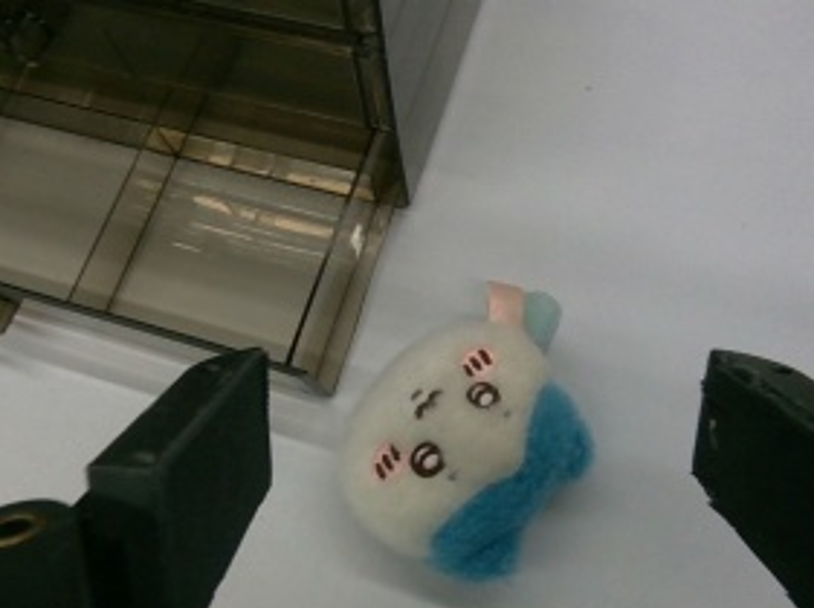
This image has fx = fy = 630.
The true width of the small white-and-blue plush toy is 2.0 inches.
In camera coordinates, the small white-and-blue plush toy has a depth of 5.6 inches.
